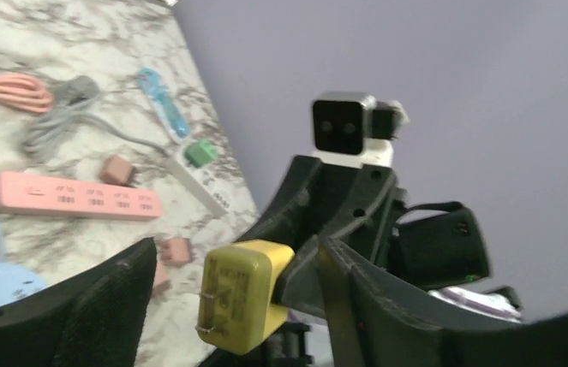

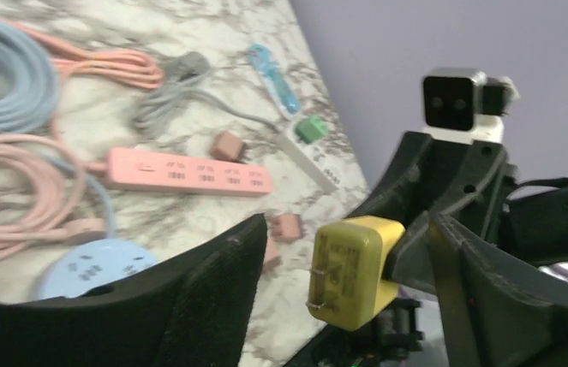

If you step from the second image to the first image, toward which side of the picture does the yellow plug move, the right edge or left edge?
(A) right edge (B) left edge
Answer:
(B) left edge
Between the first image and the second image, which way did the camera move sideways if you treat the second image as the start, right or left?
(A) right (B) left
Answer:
(A) right
